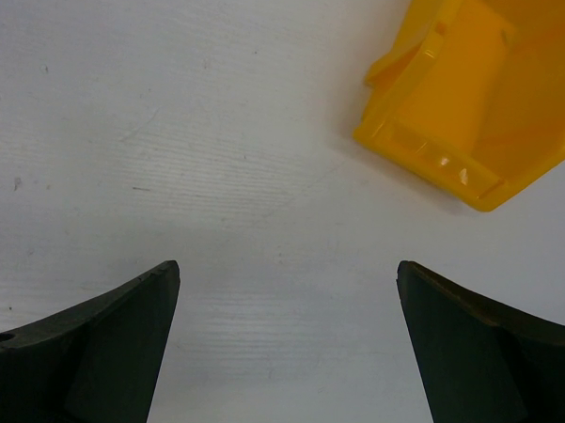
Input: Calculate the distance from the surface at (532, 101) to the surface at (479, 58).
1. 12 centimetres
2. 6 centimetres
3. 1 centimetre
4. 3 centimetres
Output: 2
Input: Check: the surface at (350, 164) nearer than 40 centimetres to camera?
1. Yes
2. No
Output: 1
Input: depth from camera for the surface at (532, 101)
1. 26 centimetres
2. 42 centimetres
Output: 1
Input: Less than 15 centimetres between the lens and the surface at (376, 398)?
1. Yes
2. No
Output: 2
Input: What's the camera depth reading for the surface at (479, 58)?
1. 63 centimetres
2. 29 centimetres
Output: 2
